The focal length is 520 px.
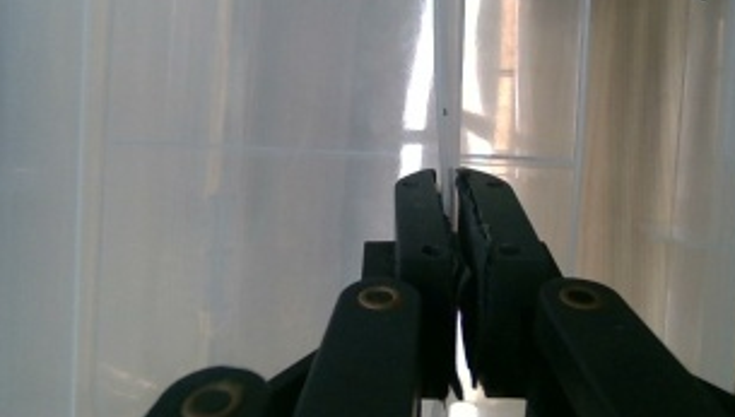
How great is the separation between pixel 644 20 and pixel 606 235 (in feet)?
0.350

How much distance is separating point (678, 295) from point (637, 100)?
0.095m

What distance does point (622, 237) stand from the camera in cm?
25.2

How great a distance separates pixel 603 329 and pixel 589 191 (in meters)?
0.210

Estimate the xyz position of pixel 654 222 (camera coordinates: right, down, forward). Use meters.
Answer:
(0.139, 0.007, 0.245)

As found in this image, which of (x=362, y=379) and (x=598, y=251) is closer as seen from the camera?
(x=362, y=379)

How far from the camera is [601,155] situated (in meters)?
0.254

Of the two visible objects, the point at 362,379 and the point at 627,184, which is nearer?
the point at 362,379

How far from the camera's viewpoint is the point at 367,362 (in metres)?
0.062

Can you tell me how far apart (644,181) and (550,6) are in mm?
101

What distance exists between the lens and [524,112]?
26.6 cm

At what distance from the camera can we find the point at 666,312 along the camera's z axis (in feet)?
0.805

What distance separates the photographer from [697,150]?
9.02 inches

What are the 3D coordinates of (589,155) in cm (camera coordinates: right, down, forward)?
(11.2, -2.7, 25.6)

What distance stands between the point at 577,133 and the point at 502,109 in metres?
0.040

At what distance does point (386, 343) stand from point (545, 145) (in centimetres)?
22.2

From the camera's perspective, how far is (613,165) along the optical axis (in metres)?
0.252

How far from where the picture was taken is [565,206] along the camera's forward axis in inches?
10.20

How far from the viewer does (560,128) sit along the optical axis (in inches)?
10.25

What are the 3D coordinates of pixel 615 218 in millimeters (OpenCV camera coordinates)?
(123, 5, 253)
